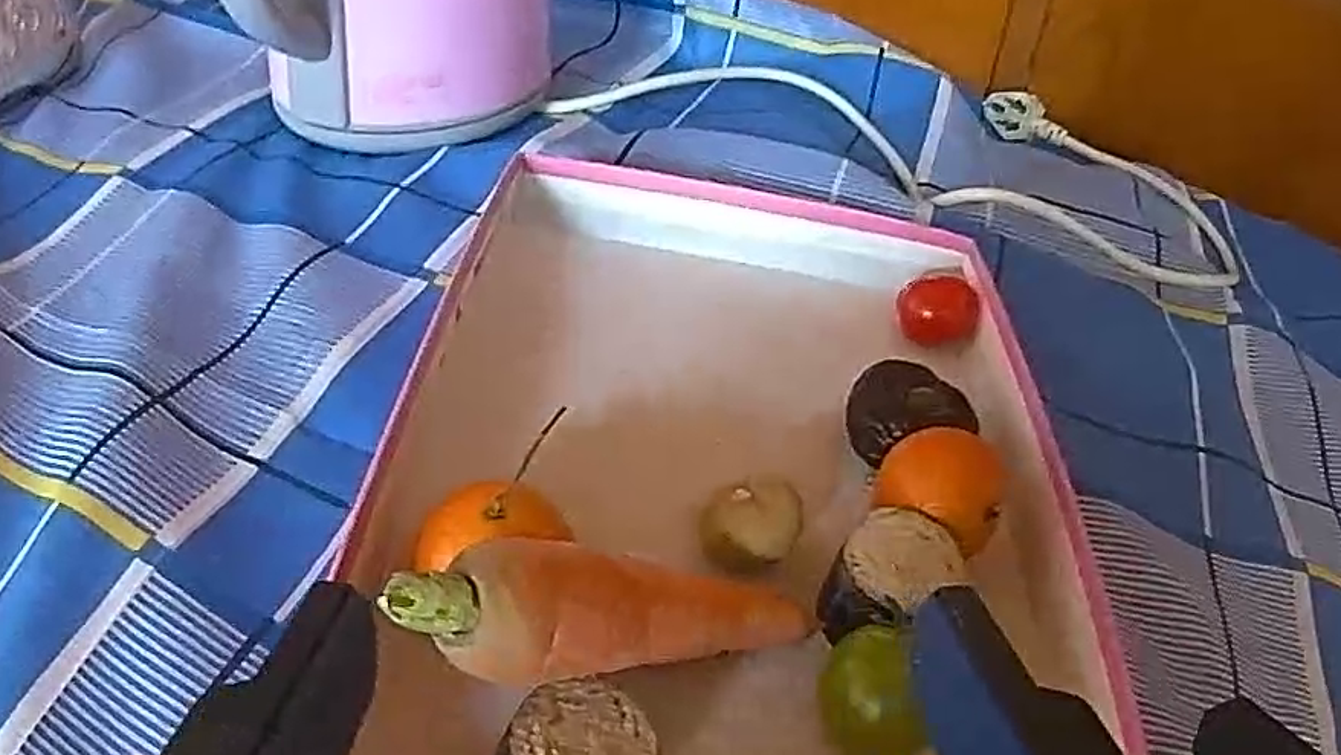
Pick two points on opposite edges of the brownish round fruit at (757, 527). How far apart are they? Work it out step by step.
Physical span ≈ 2.7 cm
Edge pixels: (698, 527), (802, 527)
Span in pixels = 802 − 698 = 104 px
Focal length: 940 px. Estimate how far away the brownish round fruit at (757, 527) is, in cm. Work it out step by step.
Distance from the camera = focal length × physical span ÷ span in pixels = 940 × 2.7 ÷ 104 = 24.4 cm
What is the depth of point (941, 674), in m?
0.098
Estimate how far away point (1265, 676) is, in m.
0.236
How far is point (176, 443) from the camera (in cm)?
25.4
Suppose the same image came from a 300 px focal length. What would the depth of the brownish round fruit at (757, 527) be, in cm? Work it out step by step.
Distance from the camera = focal length × physical span ÷ span in pixels = 300 × 2.7 ÷ 104 = 7.8 cm
